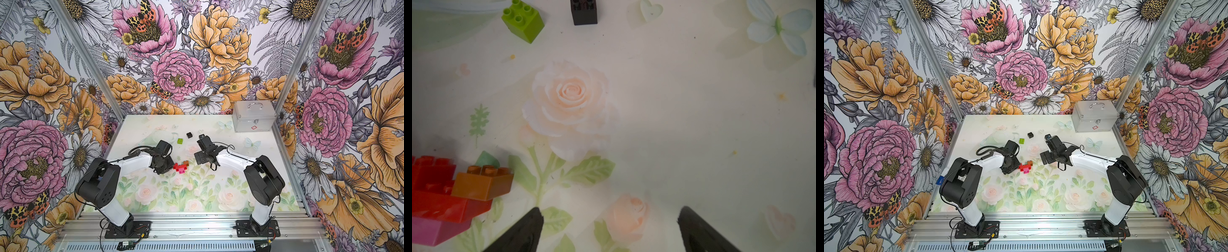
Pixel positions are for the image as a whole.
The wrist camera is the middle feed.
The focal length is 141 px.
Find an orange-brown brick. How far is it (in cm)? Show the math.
Position in the image: (481, 185)
Opposite edges: (479, 200), (485, 164)
Span in pixels = √((485 − 479)² + (200 − 164)²) = 36 px
Real span ≈ 3.6 cm
Depth = focal length × real span / span in pixels = 141 × 3.6 / 36 = 14.1 cm
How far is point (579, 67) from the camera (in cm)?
18.2
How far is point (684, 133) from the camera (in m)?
0.175
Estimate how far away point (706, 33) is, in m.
0.199
